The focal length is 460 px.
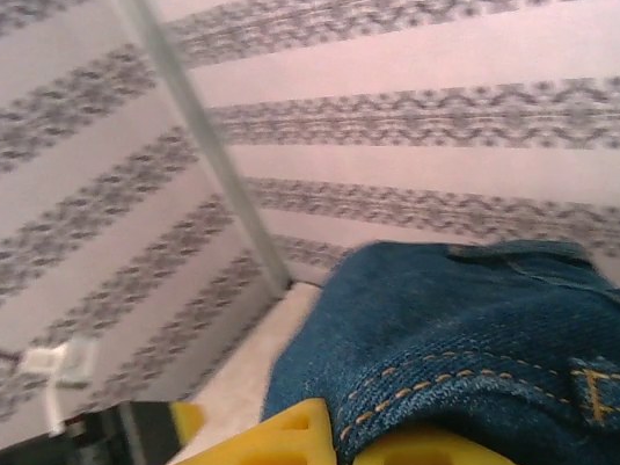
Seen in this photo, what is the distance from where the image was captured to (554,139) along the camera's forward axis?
1.435 feet

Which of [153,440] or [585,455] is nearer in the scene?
[585,455]

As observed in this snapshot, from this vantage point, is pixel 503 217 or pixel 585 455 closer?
pixel 585 455

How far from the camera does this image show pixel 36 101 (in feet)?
2.031

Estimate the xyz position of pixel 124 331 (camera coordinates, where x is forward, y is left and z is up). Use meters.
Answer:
(0.746, 0.300, -0.160)

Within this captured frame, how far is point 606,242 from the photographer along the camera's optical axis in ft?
1.534

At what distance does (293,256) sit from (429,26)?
54.5cm

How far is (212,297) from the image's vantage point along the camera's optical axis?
2.832 ft

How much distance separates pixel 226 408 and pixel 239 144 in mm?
435

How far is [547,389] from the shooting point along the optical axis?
0.076m

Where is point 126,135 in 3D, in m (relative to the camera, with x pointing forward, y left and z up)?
(0.709, 0.276, 0.147)

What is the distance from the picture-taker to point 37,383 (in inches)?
26.02

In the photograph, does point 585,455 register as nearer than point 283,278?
Yes

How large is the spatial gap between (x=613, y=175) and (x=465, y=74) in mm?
173

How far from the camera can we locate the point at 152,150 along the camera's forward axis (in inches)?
29.15

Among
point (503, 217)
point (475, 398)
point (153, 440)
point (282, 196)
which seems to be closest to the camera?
point (475, 398)

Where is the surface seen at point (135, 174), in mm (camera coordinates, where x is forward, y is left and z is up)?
(726, 271, 90)

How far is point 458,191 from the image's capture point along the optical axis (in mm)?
554

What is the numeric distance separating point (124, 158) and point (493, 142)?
0.530 m

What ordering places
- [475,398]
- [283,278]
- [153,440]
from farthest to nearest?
[283,278], [153,440], [475,398]

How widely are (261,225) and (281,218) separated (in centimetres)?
6.1

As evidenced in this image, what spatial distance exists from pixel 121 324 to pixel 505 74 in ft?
2.142

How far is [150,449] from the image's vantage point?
12.85 inches
